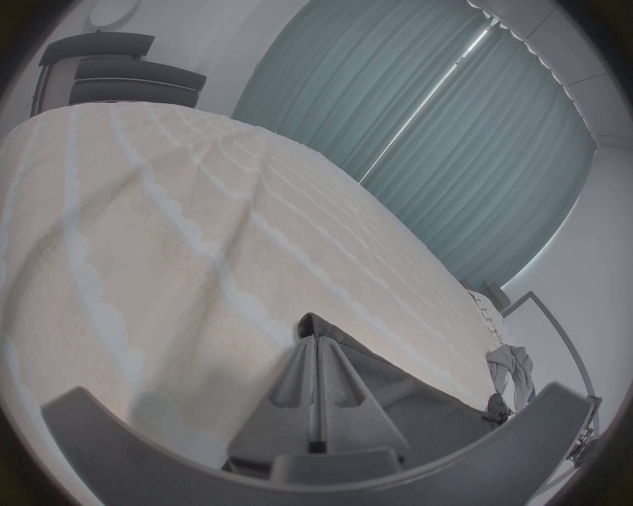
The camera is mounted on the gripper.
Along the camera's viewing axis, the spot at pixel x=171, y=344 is 0.06 metres out.
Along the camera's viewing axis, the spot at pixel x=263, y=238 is 0.15 metres out.
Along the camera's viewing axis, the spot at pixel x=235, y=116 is 1.45 metres out.
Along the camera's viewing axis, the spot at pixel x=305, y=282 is 0.15 metres out.
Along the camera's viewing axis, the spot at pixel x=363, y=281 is 0.21 metres out.
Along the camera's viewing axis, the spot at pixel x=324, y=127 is 1.24 metres out.
